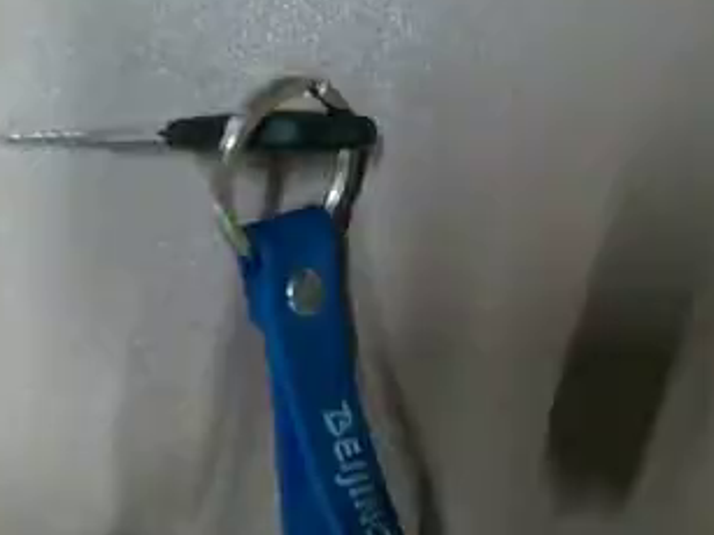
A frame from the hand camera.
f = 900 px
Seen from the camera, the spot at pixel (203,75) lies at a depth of 15.8 centimeters.
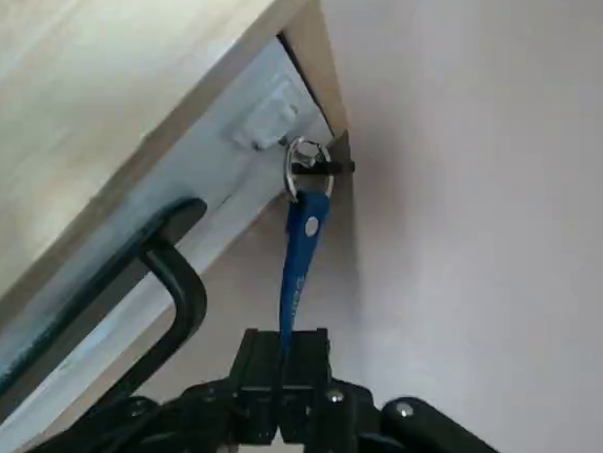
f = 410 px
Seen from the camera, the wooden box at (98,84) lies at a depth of 8.9 centimeters.
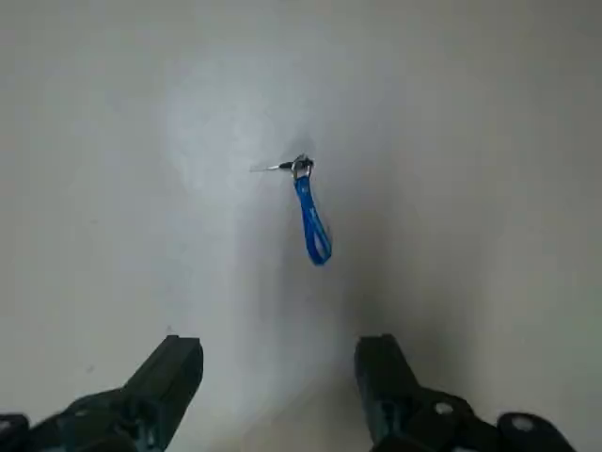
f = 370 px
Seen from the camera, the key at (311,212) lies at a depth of 39.5 centimeters.
